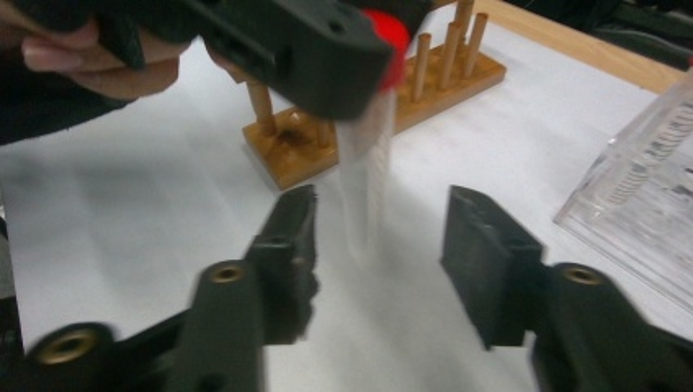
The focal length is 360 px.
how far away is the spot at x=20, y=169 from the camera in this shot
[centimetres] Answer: about 28.6 centimetres
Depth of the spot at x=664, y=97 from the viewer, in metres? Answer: about 0.206 metres
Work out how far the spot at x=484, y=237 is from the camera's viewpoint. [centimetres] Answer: about 8.3 centimetres
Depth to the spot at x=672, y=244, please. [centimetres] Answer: about 19.7 centimetres
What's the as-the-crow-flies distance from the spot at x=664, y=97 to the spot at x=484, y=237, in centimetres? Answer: about 20.7 centimetres
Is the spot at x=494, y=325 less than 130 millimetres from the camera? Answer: yes
